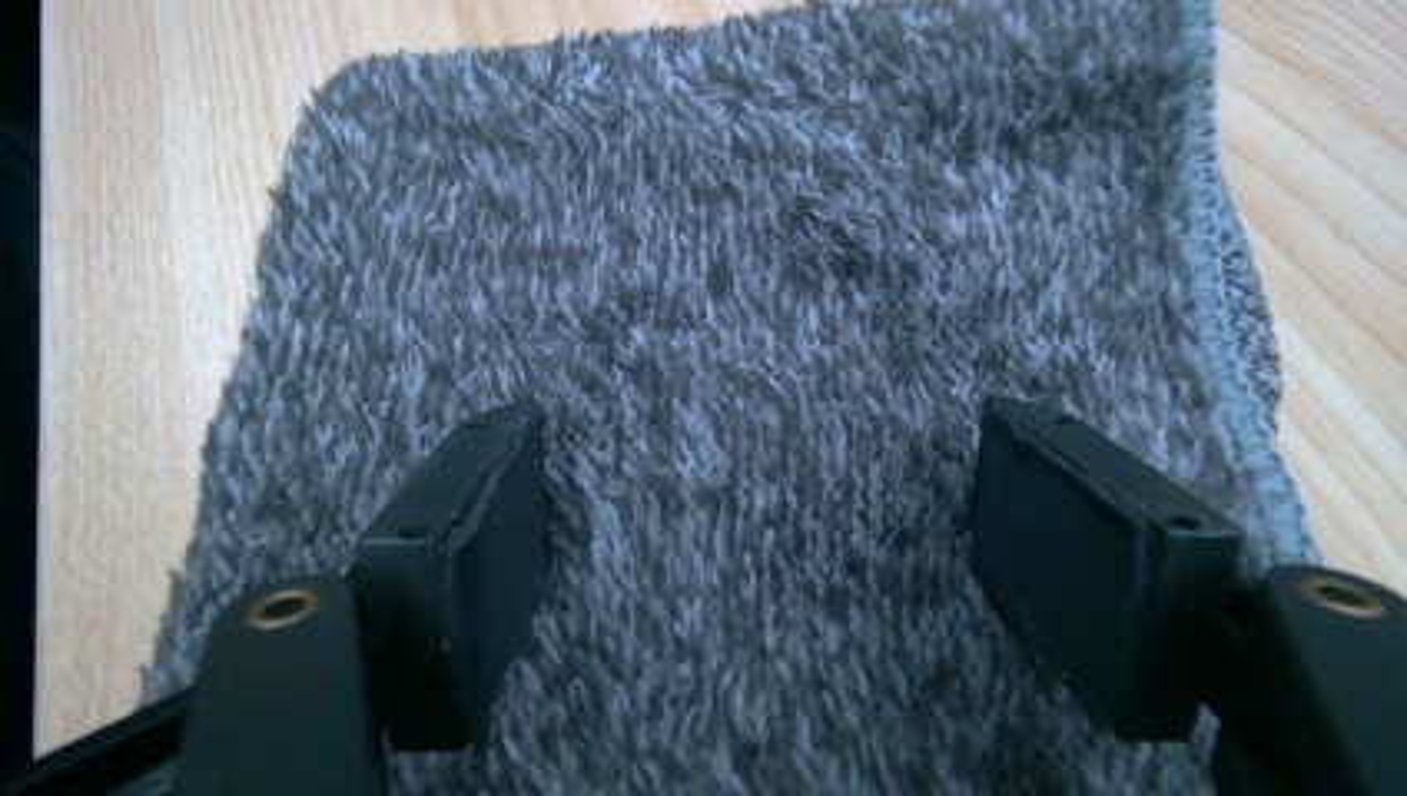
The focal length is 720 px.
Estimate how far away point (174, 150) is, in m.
0.14
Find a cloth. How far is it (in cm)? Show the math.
Position in the image: (748, 333)
Endpoints: (223, 397), (1272, 397)
Span in pixels = 1272 - 223 = 1049 px
Physical span ≈ 15.1 cm
Depth = focal length · physical span / span in pixels = 720 · 15.1 / 1049 = 10.4 cm
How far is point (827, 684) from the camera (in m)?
0.09
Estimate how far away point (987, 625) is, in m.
0.09
